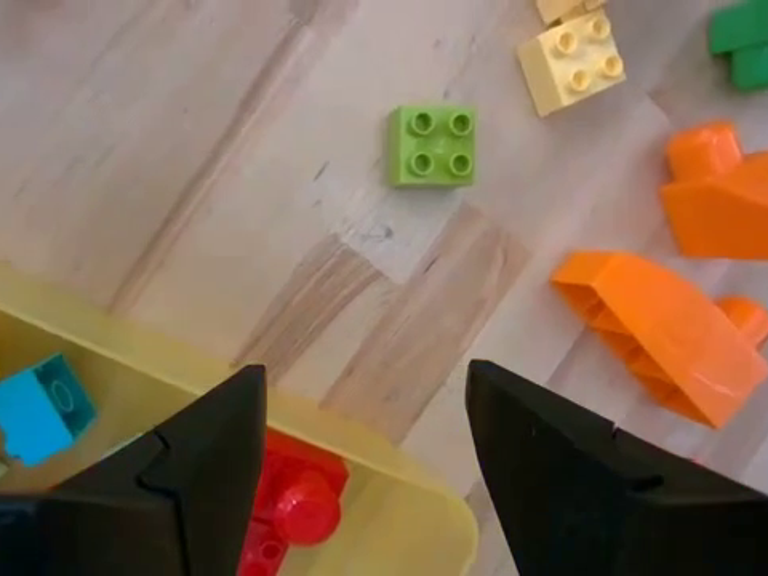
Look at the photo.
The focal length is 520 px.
### If the yellow brick near column 572, row 64 were pushed directly away from the blue block near column 39, row 407, would it move to the right or left in the image? Return JSON.
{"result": "right"}

### Would a person facing the camera need to reach to their right to get the blue block near column 39, row 407? Return JSON.
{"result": "yes"}

### If the red block near column 306, row 474 were pushed straight toward the yellow brick near column 572, row 64, which way would it move from the camera's view, left or right? Return JSON.
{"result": "right"}

